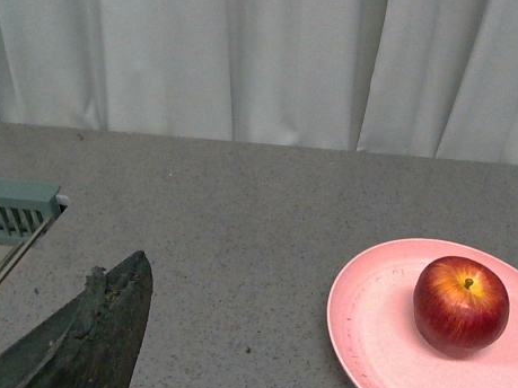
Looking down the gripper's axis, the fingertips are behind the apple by 19.3cm.
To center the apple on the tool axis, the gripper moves 13.1cm to the right and 20.5cm down.
